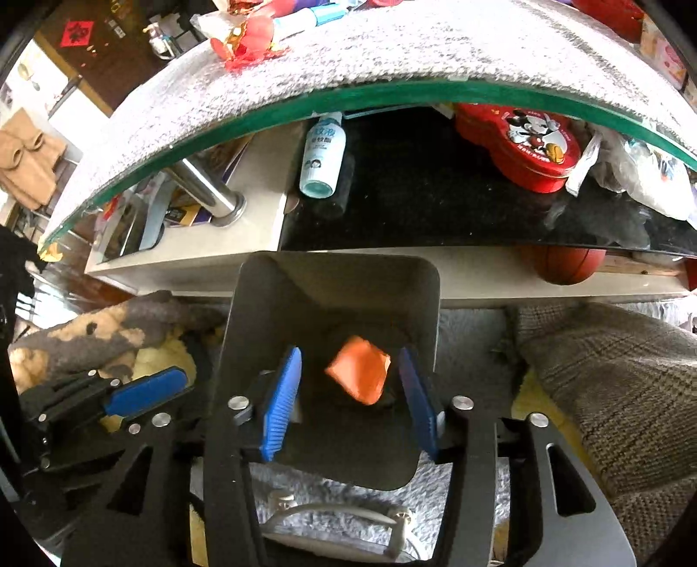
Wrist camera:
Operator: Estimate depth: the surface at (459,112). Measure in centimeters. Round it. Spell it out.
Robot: Twenty-four centimetres
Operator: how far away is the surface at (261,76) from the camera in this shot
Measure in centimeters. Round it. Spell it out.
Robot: Ten centimetres
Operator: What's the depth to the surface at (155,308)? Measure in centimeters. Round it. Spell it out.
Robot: Thirty-four centimetres
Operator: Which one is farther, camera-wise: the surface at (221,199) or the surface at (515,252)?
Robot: The surface at (515,252)
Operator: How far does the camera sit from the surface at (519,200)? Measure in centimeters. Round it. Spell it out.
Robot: Twenty-three centimetres
